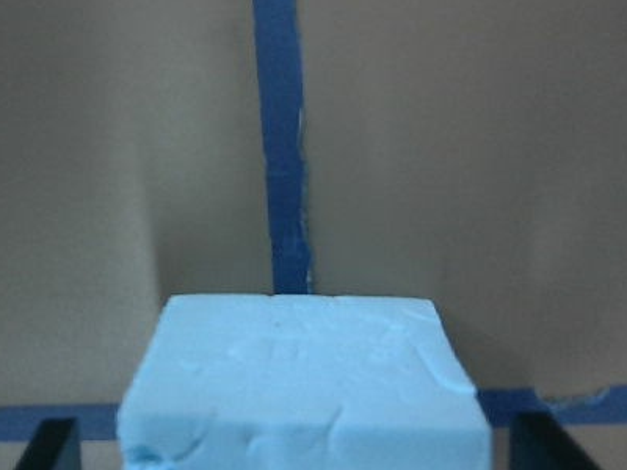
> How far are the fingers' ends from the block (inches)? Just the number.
2.0
